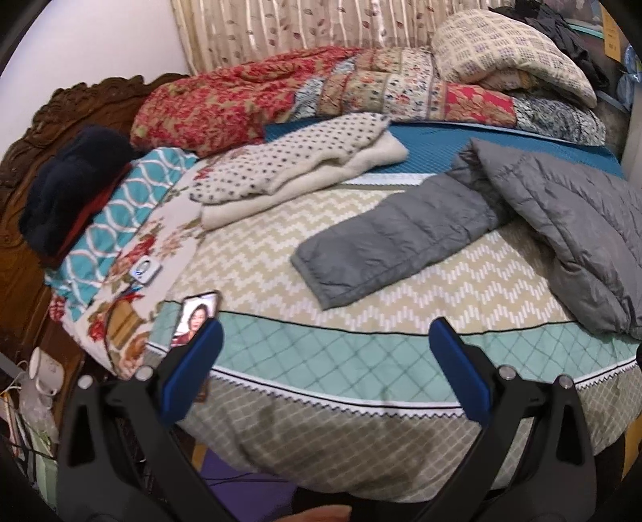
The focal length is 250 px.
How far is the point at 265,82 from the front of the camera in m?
0.773

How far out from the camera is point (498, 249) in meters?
0.287

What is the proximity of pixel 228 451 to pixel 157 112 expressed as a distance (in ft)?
3.506

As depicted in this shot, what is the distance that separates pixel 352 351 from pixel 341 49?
1.209m

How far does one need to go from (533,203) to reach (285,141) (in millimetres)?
485

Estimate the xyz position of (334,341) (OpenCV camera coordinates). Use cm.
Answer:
(1.0, 9.4, 25.9)

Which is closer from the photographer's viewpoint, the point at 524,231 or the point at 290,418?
the point at 290,418

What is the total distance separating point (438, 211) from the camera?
334 millimetres

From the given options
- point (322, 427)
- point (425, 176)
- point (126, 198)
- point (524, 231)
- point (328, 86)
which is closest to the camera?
point (322, 427)

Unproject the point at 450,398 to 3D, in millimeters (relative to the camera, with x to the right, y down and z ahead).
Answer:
(121, 139, 187)

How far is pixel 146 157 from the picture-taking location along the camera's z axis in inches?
24.11

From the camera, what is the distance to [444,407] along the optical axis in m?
0.183

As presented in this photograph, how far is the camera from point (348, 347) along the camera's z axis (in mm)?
251

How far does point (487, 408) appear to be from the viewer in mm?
54

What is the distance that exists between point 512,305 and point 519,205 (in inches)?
5.34

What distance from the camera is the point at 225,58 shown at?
3.177 ft

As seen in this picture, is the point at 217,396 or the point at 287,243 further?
the point at 287,243

